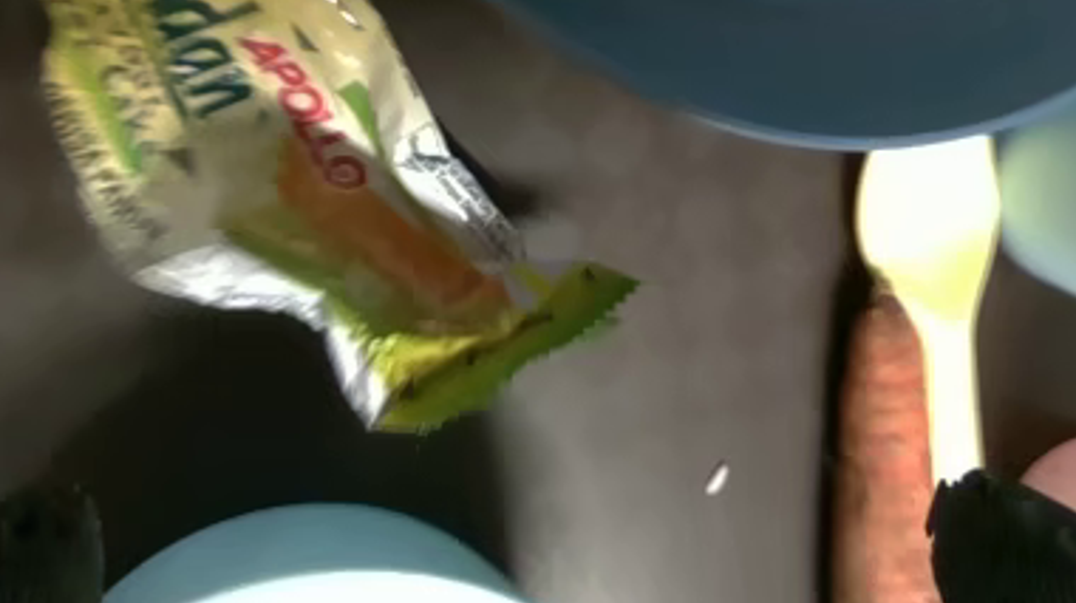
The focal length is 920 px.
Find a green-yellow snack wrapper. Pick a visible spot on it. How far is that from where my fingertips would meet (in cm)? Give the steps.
Where the fingertips would meet: at (501, 522), depth ≈ 9.5 cm
Green-yellow snack wrapper: at (281, 196), depth ≈ 15.5 cm
Ahead = object depth − fingertip depth = 15.5 − 9.5 = 6.0 cm
Right of the fingertips ≈ -3.8 cm
Down from the fingertips ≈ -3.4 cm
Total distance = √(ahead² + right² + down²) = √(6.0² + (-3.8)² + (-3.4)²) = 7.9 cm
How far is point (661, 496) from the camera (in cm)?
20.0
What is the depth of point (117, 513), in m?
0.168
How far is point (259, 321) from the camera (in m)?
0.170
